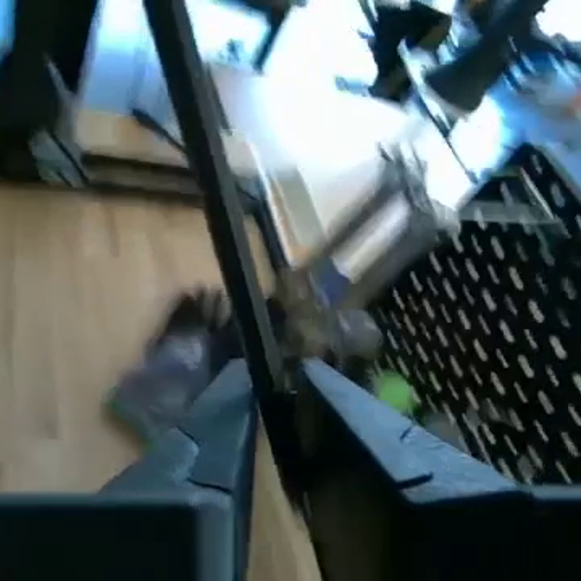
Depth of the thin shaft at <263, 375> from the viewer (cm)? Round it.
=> The range from the camera to the thin shaft at <263, 375> is 9cm.
